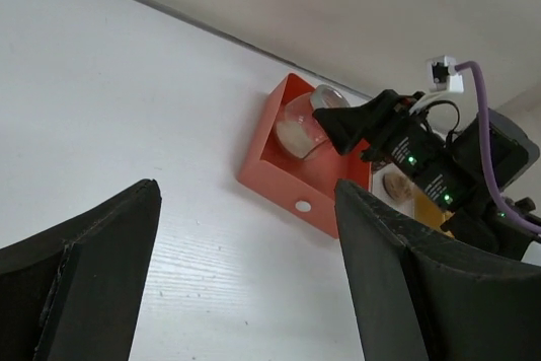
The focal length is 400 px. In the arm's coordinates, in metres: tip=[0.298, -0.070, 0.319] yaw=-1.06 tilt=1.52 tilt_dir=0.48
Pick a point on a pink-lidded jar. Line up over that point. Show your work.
Pink-lidded jar: at (301, 137)
Going straight down, the gripper lands at: (82, 327)
Offset right in the picture ≈ 0.227 m
Offset up in the picture ≈ 0.267 m
Picture right, in the arm's axes = (cos(yaw), sin(yaw)) = (cos(-1.06), sin(-1.06)) = (0.489, -0.872)
Picture up, in the arm's axes = (-sin(yaw), cos(yaw)) = (0.872, 0.489)
Move = offset right · picture right + offset up · picture up = 0.227 · (0.489, -0.872) + 0.267 · (0.872, 0.489) = (0.344, -0.067) m
New position = tip + move = (0.298, -0.070) + (0.344, -0.067) = (0.642, -0.137) m
Distance to move = √(0.344² + (-0.067)²) = 0.350 m
Lined up before the move (within 0.02 m)? 0.350 ≥ 0.02, so no
